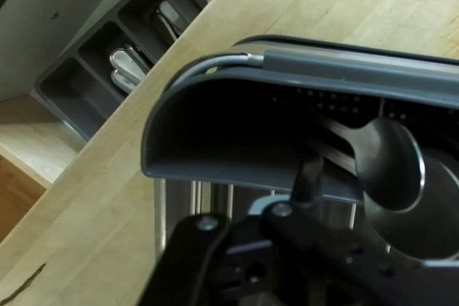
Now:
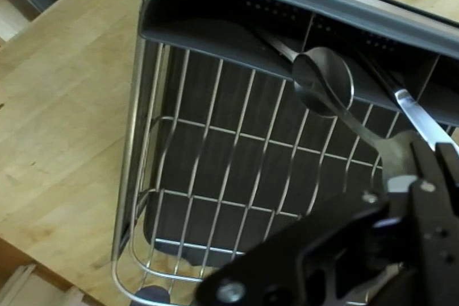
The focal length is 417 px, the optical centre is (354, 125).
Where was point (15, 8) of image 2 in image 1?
[73, 151]
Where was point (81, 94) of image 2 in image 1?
[124, 240]
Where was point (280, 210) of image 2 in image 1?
out of view
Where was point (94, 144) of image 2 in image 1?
hidden
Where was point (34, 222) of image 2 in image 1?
out of view
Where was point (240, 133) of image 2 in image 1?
hidden
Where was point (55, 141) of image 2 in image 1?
[102, 299]
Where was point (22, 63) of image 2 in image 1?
[60, 215]
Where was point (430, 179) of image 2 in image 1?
on the gripper
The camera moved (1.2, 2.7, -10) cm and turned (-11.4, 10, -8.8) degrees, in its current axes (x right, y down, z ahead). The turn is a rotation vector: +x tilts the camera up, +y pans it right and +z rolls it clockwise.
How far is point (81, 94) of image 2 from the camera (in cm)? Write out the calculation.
Same point in image 1: (124, 240)
Lens distortion: small
Without the rotation = (124, 240) rotated by (11.4, -10, 8.8) degrees = (16, 118)
Shift in x = 16 − 81 = -65 px
Pixels from centre = 16 − 354 = -338 px
Depth = (focal length × move right − pixels from centre × move ahead) / shift = (417 × 1.2 − (-338) × (-10)) / (-65) = (500.4 − 3380) / (-65) = -2879.6 / (-65) = 44.3 cm
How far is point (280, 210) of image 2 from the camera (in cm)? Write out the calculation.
Same point in image 1: out of view, so can't triangulate
Depth ≈ 48.0 cm
